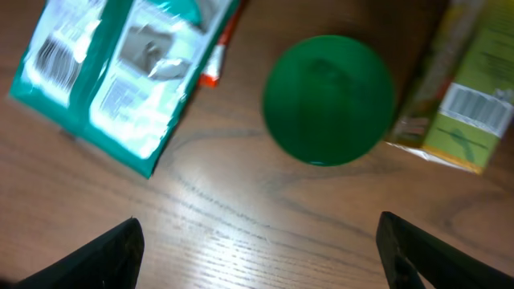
### Numbering the items starting from the image's right edge, which gets number 1, the barcode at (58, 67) or the package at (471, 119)?
the package

### To get the barcode sliding toward the package, which side of it do I hit, right or left, camera view?
left

### A curtain is lowered over the photo from its top edge. Which of the package or the barcode gets covered first?
the barcode

